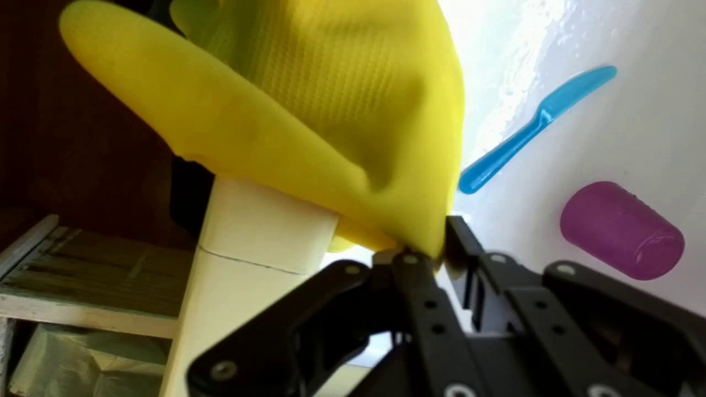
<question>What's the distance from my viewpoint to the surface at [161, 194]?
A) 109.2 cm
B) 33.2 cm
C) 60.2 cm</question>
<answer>A</answer>
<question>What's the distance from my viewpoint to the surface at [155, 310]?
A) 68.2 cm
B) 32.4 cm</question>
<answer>B</answer>
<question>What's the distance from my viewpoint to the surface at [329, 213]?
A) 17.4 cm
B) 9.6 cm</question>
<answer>A</answer>
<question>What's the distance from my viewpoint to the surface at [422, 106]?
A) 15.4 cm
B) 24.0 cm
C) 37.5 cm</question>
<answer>A</answer>
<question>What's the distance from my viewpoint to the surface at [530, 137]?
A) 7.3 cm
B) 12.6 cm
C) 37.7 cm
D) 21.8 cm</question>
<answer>C</answer>
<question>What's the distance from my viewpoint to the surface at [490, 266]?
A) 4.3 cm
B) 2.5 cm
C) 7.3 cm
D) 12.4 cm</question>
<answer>D</answer>
